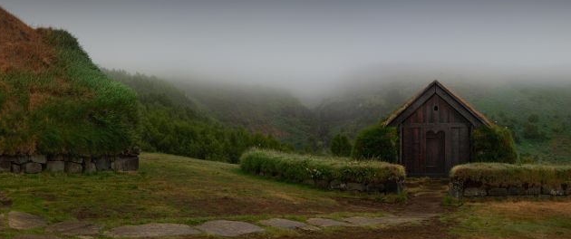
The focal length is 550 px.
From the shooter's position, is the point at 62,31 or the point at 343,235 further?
the point at 62,31

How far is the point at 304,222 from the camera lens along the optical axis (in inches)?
403

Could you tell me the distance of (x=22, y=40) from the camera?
731 inches

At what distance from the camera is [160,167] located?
1813 centimetres

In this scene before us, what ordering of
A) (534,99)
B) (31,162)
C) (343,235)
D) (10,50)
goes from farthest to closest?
(534,99), (10,50), (31,162), (343,235)

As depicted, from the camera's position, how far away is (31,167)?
14.7m

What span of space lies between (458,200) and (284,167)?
5646mm

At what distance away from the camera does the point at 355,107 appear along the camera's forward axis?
72697 mm

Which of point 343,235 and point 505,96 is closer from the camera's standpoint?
point 343,235

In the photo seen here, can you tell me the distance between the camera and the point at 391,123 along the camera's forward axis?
2473 centimetres

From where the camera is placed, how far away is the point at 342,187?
15922mm

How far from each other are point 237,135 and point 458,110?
18.4 meters

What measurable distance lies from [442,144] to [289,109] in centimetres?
5415

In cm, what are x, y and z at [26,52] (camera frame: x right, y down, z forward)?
(-814, -209, 1794)

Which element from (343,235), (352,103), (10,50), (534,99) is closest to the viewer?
(343,235)

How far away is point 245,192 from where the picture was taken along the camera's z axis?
1370 centimetres

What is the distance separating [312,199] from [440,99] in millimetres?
13348

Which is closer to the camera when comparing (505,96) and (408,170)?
(408,170)

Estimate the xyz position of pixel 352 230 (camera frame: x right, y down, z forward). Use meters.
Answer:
(1.22, 2.03, 9.88)

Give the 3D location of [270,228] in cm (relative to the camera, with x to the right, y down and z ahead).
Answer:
(-25, 185, 924)

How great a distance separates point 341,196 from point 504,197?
467 cm

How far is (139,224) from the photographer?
8750 millimetres

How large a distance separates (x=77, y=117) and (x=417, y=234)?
10.4 m
